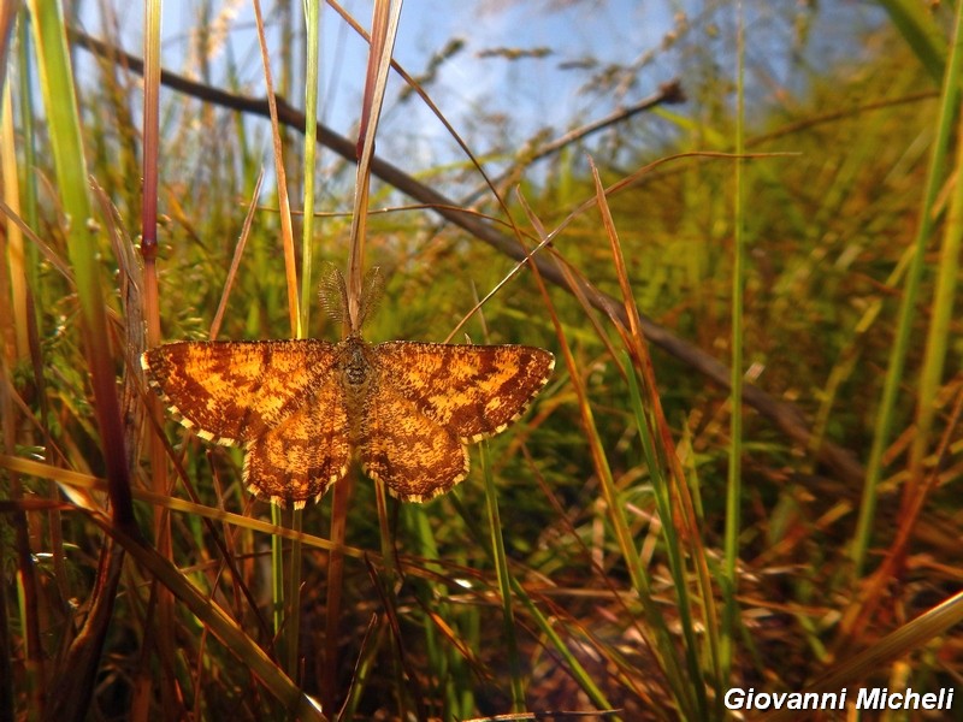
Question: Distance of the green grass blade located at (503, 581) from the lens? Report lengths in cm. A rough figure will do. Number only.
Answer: 6

